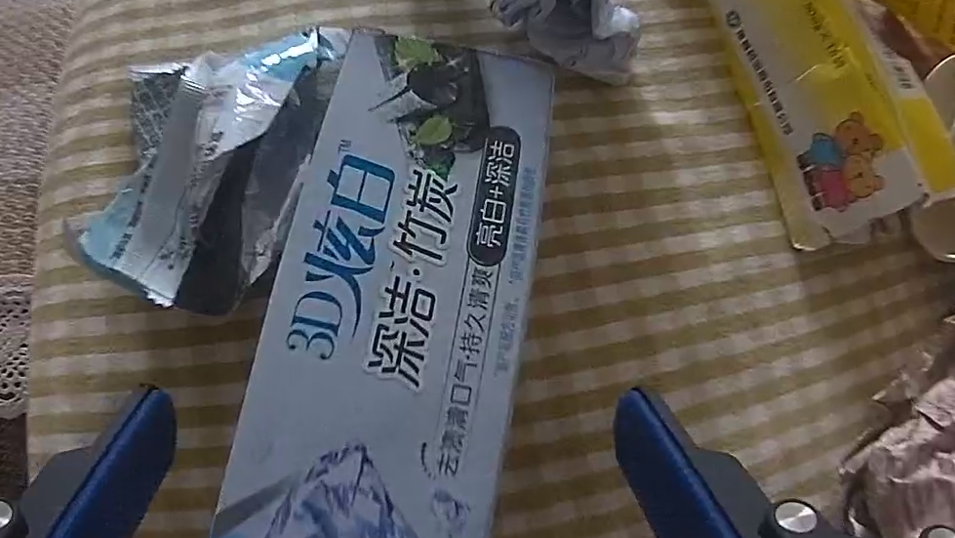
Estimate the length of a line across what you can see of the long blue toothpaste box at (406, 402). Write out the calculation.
Actual span ≈ 4.6 cm
Endpoints: (251, 364), (508, 427)
Span in the image = √((508 − 251)² + (427 − 364)²) = 265 px
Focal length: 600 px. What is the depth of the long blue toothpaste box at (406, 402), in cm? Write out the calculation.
Depth = focal length × actual span ÷ span in the image = 600 × 4.6 ÷ 265 = 10.4 cm
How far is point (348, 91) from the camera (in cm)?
12.4
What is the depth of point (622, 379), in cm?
13.8
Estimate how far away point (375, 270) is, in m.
0.109
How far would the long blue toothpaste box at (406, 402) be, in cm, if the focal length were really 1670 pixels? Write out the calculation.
Depth = focal length × actual span ÷ span in the image = 1670 × 4.6 ÷ 265 = 29.0 cm
